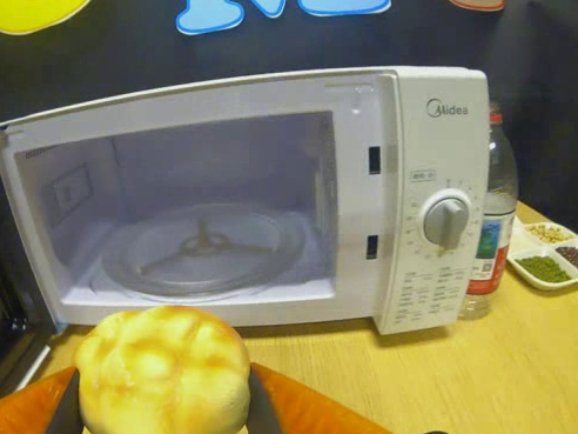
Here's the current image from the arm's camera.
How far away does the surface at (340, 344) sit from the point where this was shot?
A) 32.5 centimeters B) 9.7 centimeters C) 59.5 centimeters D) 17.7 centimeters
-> A) 32.5 centimeters
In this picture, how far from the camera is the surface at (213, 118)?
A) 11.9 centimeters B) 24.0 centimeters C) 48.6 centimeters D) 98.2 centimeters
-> B) 24.0 centimeters
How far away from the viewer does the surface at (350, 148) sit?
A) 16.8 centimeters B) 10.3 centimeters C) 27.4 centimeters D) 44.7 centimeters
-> C) 27.4 centimeters
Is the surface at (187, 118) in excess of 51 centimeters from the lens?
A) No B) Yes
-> A) No
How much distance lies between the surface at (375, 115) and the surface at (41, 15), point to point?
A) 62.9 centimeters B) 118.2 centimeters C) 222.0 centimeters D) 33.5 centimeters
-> A) 62.9 centimeters
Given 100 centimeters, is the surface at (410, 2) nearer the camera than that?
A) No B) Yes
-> B) Yes
